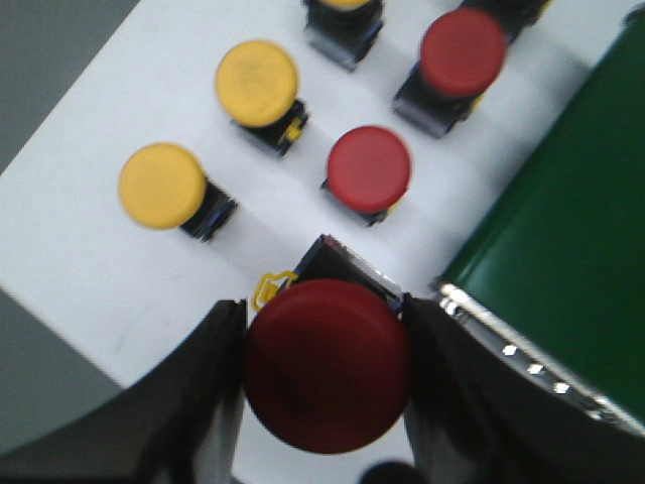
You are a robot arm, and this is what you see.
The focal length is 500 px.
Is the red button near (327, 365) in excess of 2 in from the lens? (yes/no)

Yes

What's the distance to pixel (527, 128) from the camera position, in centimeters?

29.6 cm

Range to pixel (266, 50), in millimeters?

226 mm

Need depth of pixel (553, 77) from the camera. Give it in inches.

11.7 in

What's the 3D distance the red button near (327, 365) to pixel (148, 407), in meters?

0.043 m

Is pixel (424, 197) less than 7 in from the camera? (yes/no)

No

